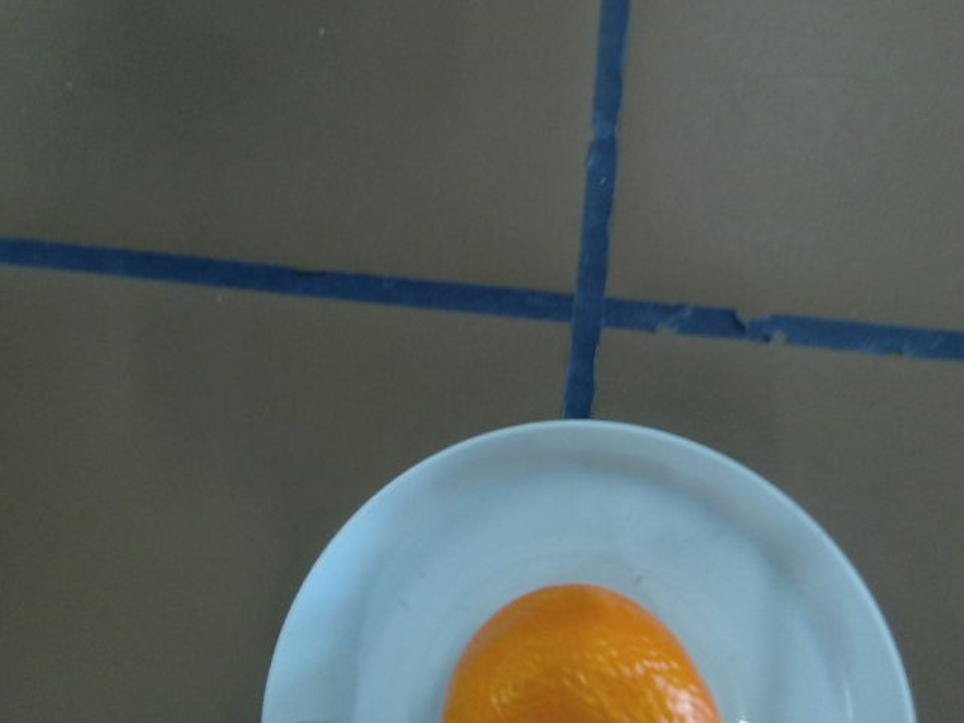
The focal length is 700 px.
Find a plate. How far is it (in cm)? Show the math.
Position in the image: (452, 543)
Edge pixels: (309, 572), (856, 572)
Apparent size = 856 - 309 = 547 px
Actual size ~ 16.0 cm
Depth = focal length * actual size / apparent size = 700 * 16.0 / 547 = 20.5 cm
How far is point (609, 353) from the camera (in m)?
0.227
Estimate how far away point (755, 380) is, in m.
0.223
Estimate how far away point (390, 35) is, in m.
0.245
